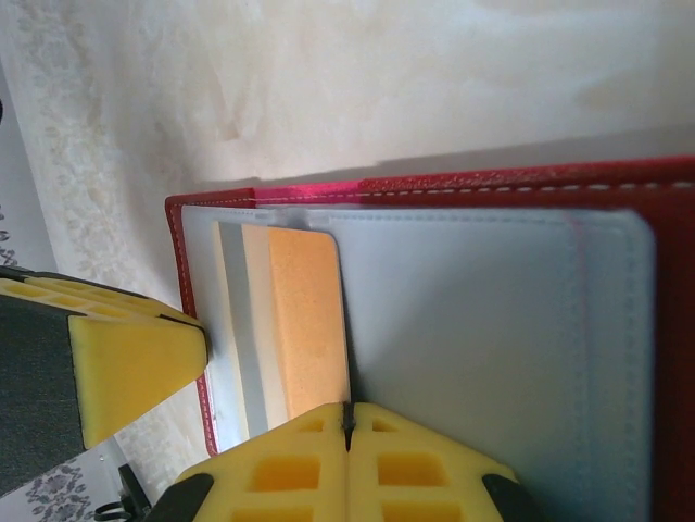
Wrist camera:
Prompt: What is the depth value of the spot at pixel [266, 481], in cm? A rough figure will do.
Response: 7 centimeters

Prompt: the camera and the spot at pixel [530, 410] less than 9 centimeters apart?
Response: Yep

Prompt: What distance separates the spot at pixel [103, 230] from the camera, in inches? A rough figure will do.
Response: 11 inches

